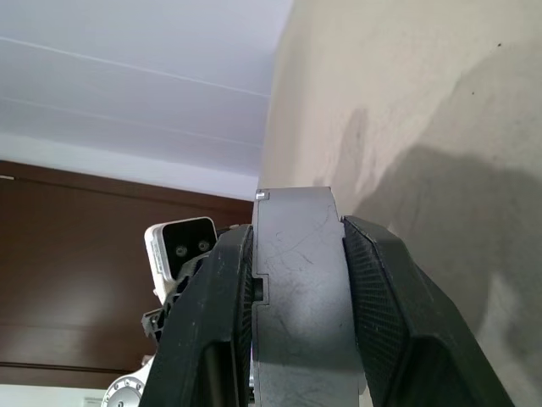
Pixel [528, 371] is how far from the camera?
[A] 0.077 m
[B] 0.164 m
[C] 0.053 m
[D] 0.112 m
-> [A]
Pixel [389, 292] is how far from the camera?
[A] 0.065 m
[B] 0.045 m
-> [A]
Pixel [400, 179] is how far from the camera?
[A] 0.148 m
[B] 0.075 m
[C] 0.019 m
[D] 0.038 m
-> [A]
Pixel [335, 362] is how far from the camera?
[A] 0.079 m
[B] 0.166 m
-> [A]
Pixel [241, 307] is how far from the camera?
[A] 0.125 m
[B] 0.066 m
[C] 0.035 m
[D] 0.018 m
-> [B]
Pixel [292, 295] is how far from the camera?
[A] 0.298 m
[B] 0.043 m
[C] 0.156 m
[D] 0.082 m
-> [D]
